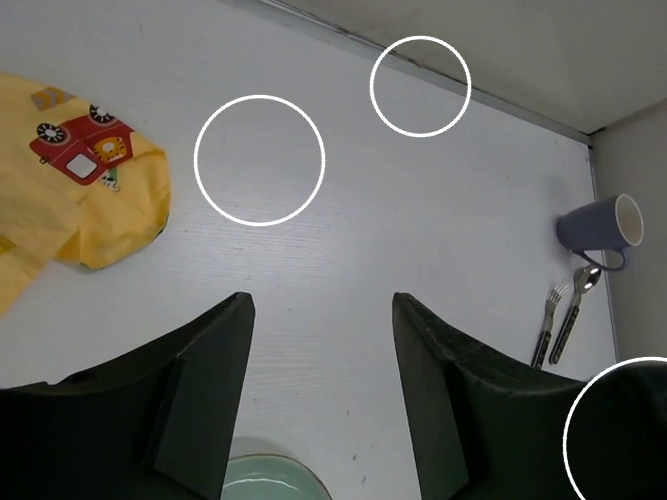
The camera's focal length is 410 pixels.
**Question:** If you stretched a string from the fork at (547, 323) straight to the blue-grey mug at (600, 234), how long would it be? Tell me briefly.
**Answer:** They're about 16.1 centimetres apart.

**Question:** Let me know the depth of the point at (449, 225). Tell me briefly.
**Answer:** Somewhere near 56.1 centimetres.

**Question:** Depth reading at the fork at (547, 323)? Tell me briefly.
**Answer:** 63.9 centimetres or so.

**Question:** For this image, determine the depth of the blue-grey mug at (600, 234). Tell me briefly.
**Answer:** I'd estimate 63.3 centimetres.

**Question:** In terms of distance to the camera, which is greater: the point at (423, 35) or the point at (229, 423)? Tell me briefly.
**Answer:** The point at (423, 35) lies farther out.

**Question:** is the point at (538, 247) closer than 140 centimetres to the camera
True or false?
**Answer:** True.

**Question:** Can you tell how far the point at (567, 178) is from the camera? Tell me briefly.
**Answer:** It's about 74.3 centimetres away.

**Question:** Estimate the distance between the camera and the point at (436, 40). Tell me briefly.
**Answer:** Depth: 55.8 centimetres.

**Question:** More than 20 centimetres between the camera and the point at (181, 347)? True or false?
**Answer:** False.

